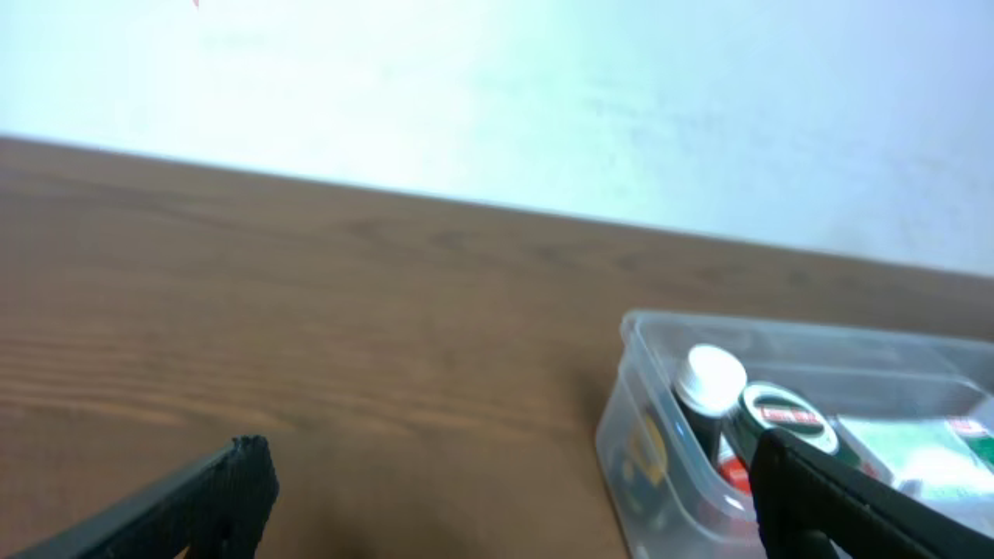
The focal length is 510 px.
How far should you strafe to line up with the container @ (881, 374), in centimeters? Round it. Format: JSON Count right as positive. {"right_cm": 28}
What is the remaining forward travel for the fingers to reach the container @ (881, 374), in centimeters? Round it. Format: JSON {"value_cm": 23}
